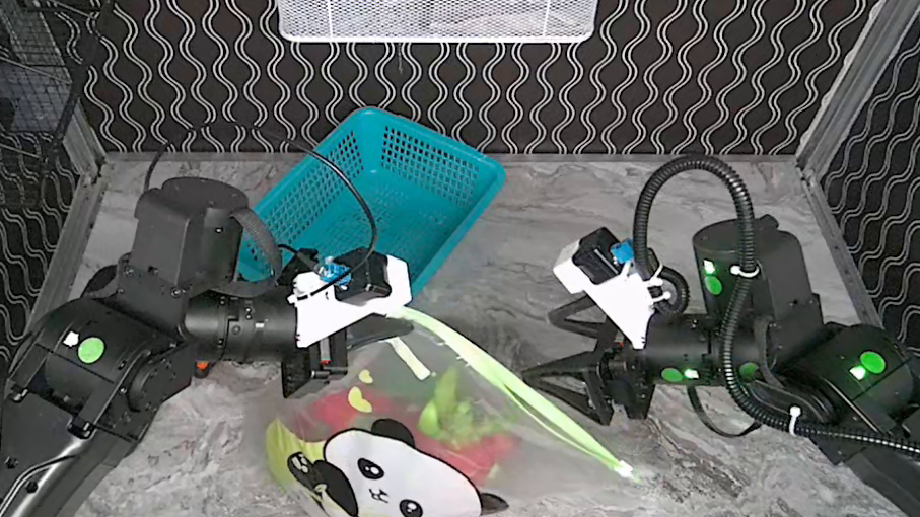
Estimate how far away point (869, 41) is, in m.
1.07
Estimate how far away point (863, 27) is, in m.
1.08
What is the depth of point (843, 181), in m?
1.20
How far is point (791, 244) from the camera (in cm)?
51.1
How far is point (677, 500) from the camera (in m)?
0.89
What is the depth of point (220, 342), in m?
0.52
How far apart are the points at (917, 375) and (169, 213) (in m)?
0.48
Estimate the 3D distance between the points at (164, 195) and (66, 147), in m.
0.86
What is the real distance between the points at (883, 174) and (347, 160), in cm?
77.9
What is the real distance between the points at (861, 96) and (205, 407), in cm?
104.2
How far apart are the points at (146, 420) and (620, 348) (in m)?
0.35
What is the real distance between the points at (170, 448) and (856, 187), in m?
1.05
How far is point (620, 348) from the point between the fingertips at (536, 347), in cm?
10.1
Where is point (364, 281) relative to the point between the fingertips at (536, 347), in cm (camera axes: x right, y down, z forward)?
-14.1, -7.0, -19.3
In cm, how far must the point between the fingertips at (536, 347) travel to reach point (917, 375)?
28.6
